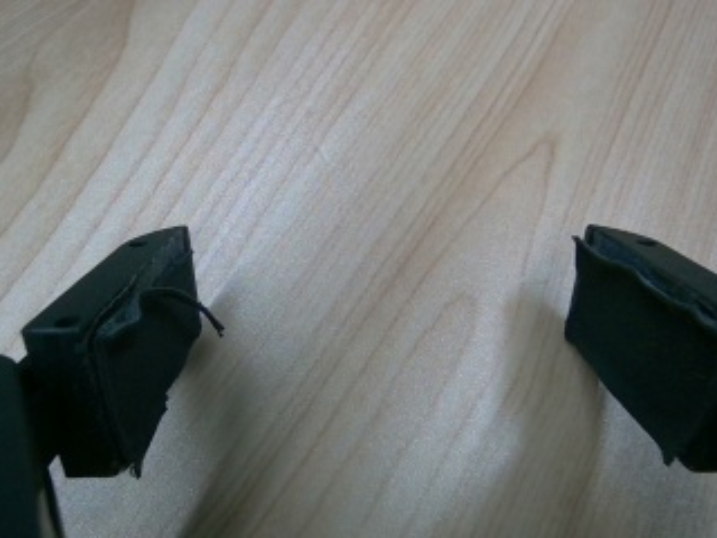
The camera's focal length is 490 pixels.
<question>What's the camera's distance to pixel (404, 362)? No need to be exact. Don't use digits.</question>
<answer>Four inches</answer>
<question>Distance from camera: which is greater, pixel (88, 429) or pixel (377, 258)?</question>
<answer>Pixel (377, 258)</answer>
<question>Camera distance of pixel (317, 61)? No need to be exact. Don't use digits.</question>
<answer>Five inches</answer>
<question>how far apart pixel (19, 34) and pixel (317, 61)
No need to be exact. Don't use digits.</question>
<answer>Three inches</answer>
<question>Q: distance between pixel (88, 429) and pixel (420, 245)? No need to be exact. Don't use digits.</question>
<answer>Three inches</answer>
<question>How much distance separates the camera from pixel (420, 245)? No need to be exact. Don't use digits.</question>
<answer>Four inches</answer>
<question>Which object lies further away from the lens, pixel (543, 375) or pixel (19, 34)?</question>
<answer>Pixel (19, 34)</answer>
<question>Please determine how far apart pixel (404, 362) and pixel (377, 258) are. No need to be exact. Don't use digits.</question>
<answer>One inch</answer>
